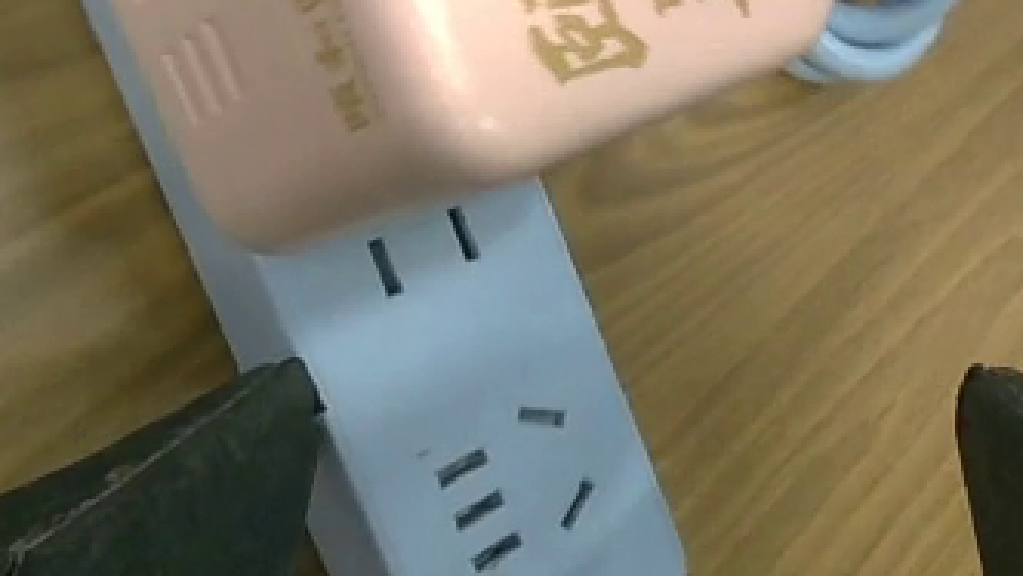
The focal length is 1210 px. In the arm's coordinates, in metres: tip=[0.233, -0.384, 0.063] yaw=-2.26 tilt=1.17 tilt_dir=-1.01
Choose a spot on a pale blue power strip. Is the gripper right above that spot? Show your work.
Pale blue power strip: at (488, 519)
Spot straight below the gripper: (544, 398)
Offset right in the picture ≈ -0.008 m
Offset up in the picture ≈ -0.016 m
Picture right, in the arm's axes = (cos(yaw), sin(yaw)) = (cos(-2.26), sin(-2.26)) = (-0.636, -0.772)
Picture up, in the arm's axes = (-sin(yaw), cos(yaw)) = (0.772, -0.636)
Move = offset right · picture right + offset up · picture up = -0.008 · (-0.636, -0.772) + (-0.016) · (0.772, -0.636) = (-0.007, 0.016) m
Target = tip + move = (0.233, -0.384) + (-0.007, 0.016) = (0.226, -0.368) m
Length of the move = √((-0.007)² + 0.016²) = 0.017 m
Lined up (within 0.02 m)? 0.017 < 0.02, so yes
